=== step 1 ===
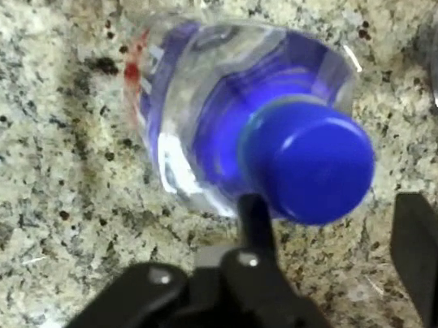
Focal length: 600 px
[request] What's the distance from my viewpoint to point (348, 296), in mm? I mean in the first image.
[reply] Around 348 mm
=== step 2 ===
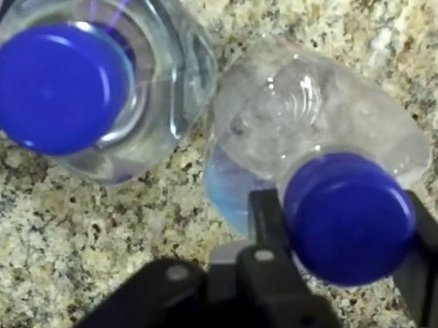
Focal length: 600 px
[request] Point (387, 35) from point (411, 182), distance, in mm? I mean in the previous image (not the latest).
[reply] Around 94 mm
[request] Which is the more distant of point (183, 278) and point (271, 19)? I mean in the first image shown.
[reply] Point (271, 19)
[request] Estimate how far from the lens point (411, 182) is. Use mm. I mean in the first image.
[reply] Around 367 mm
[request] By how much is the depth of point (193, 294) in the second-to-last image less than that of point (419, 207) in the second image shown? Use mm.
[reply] 32 mm
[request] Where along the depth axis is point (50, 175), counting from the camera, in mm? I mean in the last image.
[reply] Around 326 mm
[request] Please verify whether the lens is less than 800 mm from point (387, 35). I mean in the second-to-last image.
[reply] Yep
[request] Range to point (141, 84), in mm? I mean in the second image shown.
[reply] Around 158 mm
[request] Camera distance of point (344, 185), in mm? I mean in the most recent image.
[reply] Around 137 mm
